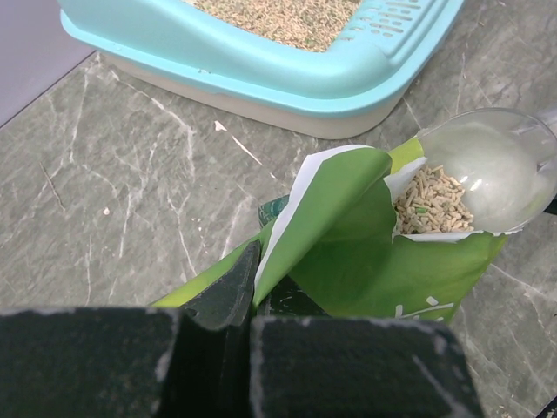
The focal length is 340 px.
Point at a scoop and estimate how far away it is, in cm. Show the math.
Pixel: (499, 151)
Edges: (487, 109), (490, 231)
Apparent size = √((490 - 487)² + (231 - 109)²) = 122 px
True size ≈ 5.5 cm
Distance from the camera = focal length · true size / apparent size = 340 · 5.5 / 122 = 15.3 cm
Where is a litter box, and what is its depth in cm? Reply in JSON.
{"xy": [333, 93], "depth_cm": 28.8}
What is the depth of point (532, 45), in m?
0.368
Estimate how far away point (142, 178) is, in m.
0.432
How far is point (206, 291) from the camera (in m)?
0.092
